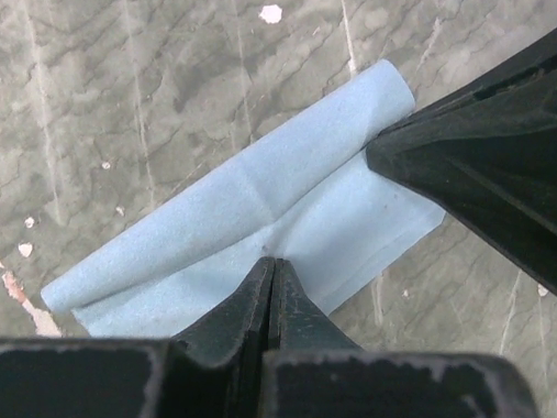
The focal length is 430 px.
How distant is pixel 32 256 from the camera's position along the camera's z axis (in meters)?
0.136

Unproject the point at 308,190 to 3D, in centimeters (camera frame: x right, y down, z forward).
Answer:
(1.1, -0.6, 15.3)

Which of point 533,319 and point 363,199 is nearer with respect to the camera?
point 363,199

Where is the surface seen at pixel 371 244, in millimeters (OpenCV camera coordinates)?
(35, 14, 162)

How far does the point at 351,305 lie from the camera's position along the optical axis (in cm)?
16.2

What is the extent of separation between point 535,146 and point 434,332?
0.322 ft

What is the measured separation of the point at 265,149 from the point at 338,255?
0.047m

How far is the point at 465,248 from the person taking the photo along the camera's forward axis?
173 mm

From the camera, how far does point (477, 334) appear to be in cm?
17.7

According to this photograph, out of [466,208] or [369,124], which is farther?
[369,124]

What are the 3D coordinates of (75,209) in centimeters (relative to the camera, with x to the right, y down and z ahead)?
(-6.5, 0.0, 13.9)

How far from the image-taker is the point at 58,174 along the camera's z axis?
0.137 metres

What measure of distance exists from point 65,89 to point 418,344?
157 mm

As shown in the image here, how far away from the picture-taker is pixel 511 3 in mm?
172

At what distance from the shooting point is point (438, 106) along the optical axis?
127mm

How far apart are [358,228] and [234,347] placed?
0.093m

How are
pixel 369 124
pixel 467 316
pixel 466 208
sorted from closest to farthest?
pixel 466 208 → pixel 369 124 → pixel 467 316

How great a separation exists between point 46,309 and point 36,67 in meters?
0.076

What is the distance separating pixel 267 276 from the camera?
4.84 inches

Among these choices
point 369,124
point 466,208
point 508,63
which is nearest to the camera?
point 508,63

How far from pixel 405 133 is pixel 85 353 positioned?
4.66 inches

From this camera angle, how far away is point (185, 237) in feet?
0.462

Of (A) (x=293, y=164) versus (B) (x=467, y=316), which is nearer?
(A) (x=293, y=164)
